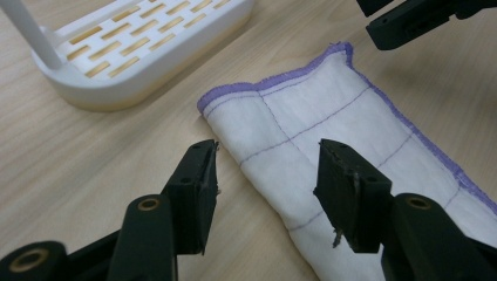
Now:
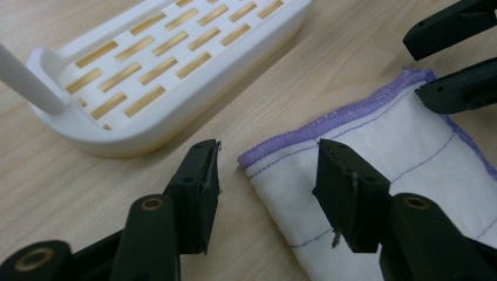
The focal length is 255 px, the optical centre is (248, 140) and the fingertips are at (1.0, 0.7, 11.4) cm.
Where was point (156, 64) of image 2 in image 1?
[133, 42]
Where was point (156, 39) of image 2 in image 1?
[133, 24]
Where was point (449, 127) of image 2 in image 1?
[364, 82]
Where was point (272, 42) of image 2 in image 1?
[224, 26]
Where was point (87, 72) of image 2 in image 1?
[78, 47]
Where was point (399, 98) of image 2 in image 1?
[324, 62]
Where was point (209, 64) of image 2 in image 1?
[173, 38]
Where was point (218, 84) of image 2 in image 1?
[181, 55]
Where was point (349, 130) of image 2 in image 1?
[286, 87]
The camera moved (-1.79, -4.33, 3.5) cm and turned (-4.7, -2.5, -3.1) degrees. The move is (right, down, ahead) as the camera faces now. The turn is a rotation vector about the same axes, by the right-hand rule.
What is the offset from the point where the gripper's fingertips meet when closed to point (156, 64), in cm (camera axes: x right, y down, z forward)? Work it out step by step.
Match in image 1: (133, 42)
Lens distortion: small
With the camera's turn undone = (133, 42) rotated by (4.7, 2.5, 3.1) degrees = (148, 13)
Shift in y = 13 - 64 = -51 px
Pixels from centre = 13 - 140 = -127 px
Depth = (focal length * move down - pixels from centre * move ahead) / shift = (255 * (-4.33) - (-127) * 3.5) / (-51) = (-1104.15 - (-444.5)) / (-51) = -659.65 / (-51) = 12.9 cm
Right of the camera = (x - centre x) * depth / focal length = (156 - 248) * 12.9 / 255 = -4.7 cm
Down from the camera = (y - centre y) * depth / focal length = (64 - 140) * 12.9 / 255 = -3.8 cm
From the fingertips = (right, down, depth) - fingertips = (-4.7, -3.8, 12.9) - (1.0, 0.7, 11.4) = (-5.7, -4.5, 1.5) cm
Between the fingers? no
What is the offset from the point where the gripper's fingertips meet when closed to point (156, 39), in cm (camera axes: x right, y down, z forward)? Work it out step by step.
Match in image 1: (133, 24)
Lens distortion: small
With the camera's turn undone = (133, 24) rotated by (4.7, 2.5, 3.1) degrees = (149, -6)
Shift in y = -6 - 39 = -45 px
Pixels from centre = -6 - 140 = -146 px
Depth = (focal length * move down - pixels from centre * move ahead) / shift = (255 * (-4.33) - (-146) * 3.5) / (-45) = (-1104.15 - (-511)) / (-45) = -593.15 / (-45) = 13.2 cm
Right of the camera = (x - centre x) * depth / focal length = (156 - 248) * 13.2 / 255 = -4.8 cm
Down from the camera = (y - centre y) * depth / focal length = (39 - 140) * 13.2 / 255 = -5.2 cm
From the fingertips = (right, down, depth) - fingertips = (-4.8, -5.2, 13.2) - (1.0, 0.7, 11.4) = (-5.8, -5.9, 1.8) cm
Between the fingers? no
